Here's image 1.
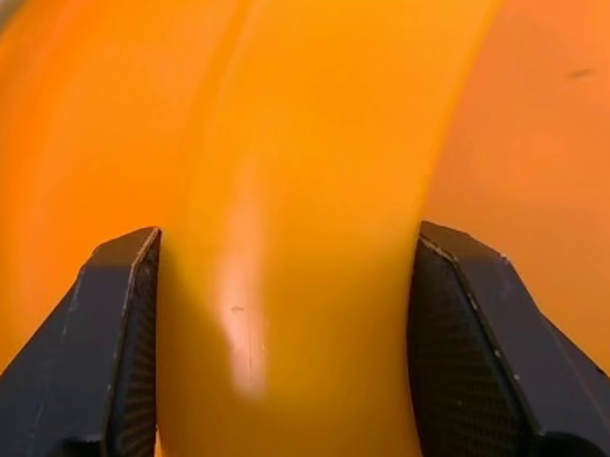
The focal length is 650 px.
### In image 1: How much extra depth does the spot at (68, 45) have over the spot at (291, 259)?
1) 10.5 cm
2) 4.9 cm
2) 4.9 cm

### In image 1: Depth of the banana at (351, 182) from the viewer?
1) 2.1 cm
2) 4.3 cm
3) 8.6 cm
3) 8.6 cm

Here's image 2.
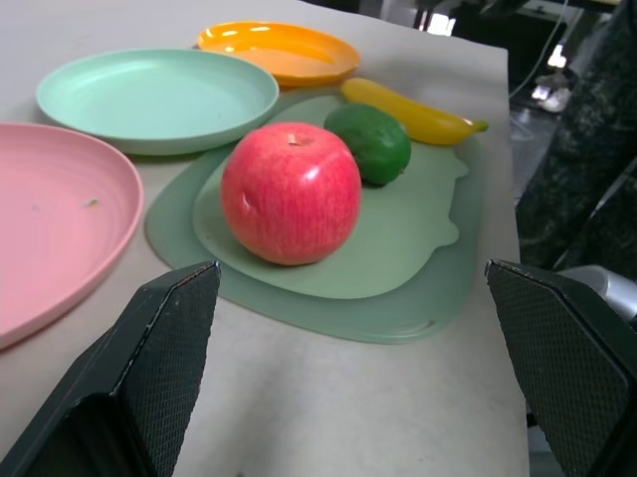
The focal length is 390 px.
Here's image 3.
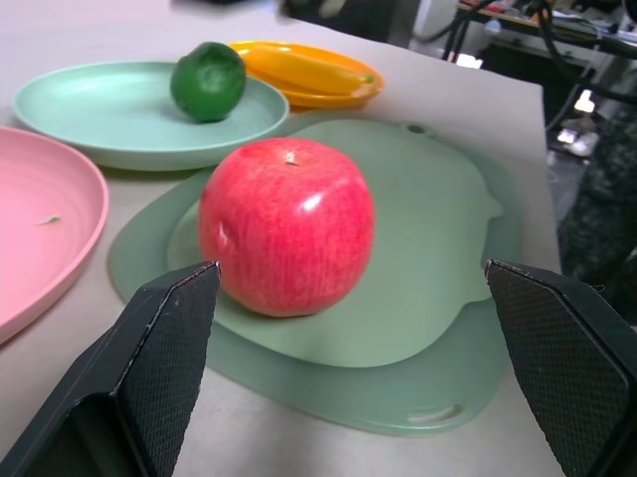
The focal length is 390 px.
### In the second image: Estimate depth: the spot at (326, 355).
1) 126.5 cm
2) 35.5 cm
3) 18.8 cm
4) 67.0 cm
3) 18.8 cm

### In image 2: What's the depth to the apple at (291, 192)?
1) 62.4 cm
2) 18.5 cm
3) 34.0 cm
2) 18.5 cm

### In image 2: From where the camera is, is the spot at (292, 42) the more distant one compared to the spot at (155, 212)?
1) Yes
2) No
1) Yes

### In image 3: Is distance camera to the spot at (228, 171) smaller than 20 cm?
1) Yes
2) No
1) Yes

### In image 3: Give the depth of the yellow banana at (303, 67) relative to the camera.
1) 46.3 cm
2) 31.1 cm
1) 46.3 cm

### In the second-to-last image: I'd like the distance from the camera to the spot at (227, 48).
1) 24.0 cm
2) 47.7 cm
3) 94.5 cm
2) 47.7 cm

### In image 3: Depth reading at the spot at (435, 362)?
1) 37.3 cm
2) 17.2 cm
2) 17.2 cm

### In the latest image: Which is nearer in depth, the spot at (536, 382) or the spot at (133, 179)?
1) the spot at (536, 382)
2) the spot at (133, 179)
1) the spot at (536, 382)

